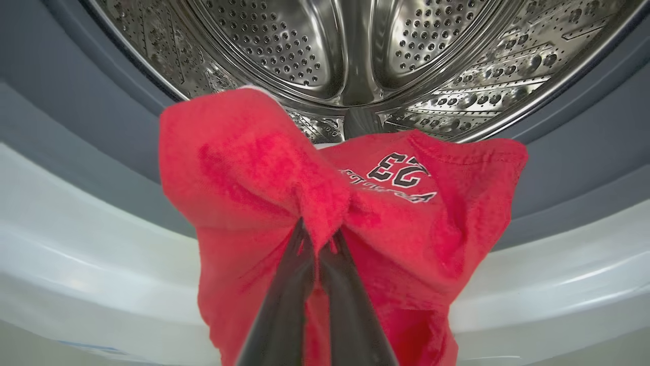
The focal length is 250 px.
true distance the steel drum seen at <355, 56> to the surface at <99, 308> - 403 mm
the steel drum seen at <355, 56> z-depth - 385 mm
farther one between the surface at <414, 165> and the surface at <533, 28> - the surface at <533, 28>
